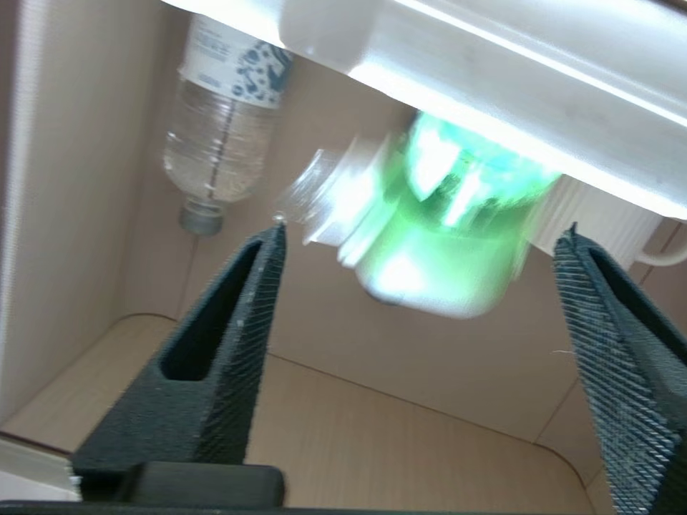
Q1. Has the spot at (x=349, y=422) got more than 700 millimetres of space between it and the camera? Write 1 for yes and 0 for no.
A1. 0

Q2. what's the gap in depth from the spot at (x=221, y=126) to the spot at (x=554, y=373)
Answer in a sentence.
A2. How much farther the spot at (x=554, y=373) is than the spot at (x=221, y=126) from the camera: 96 millimetres.

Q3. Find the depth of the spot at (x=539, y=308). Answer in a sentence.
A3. The distance between the lens and the spot at (x=539, y=308) is 392 millimetres.

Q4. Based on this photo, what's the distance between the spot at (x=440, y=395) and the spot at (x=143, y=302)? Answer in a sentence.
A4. Between the spot at (x=440, y=395) and the spot at (x=143, y=302), the distance is 289 millimetres.

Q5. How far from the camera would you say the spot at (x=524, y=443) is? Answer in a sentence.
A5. As far as I can tell, the spot at (x=524, y=443) is 450 millimetres from the camera.

